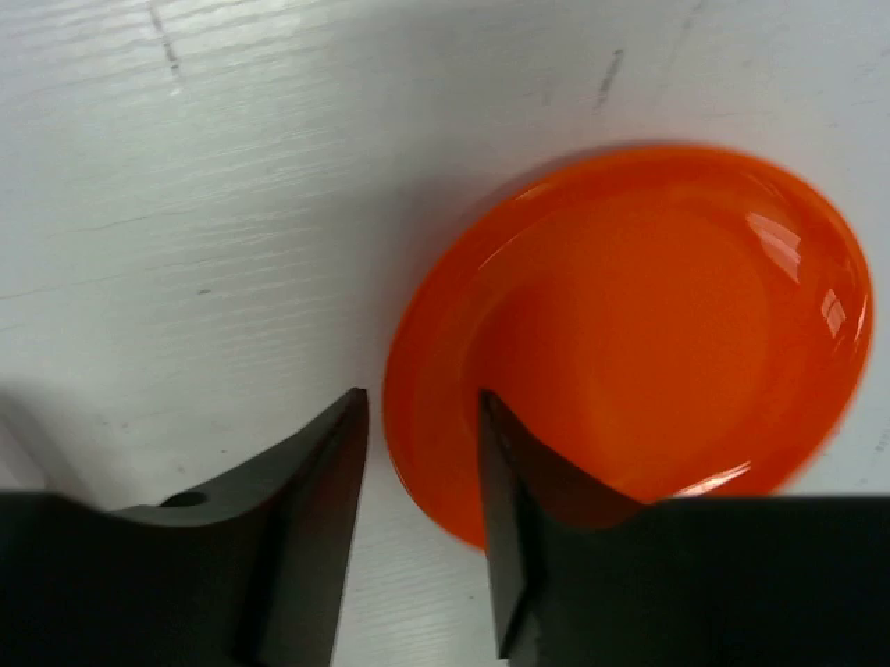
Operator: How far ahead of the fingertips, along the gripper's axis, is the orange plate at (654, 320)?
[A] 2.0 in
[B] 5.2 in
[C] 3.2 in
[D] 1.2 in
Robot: [D] 1.2 in
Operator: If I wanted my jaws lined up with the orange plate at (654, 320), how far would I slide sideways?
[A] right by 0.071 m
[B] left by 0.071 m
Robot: [A] right by 0.071 m
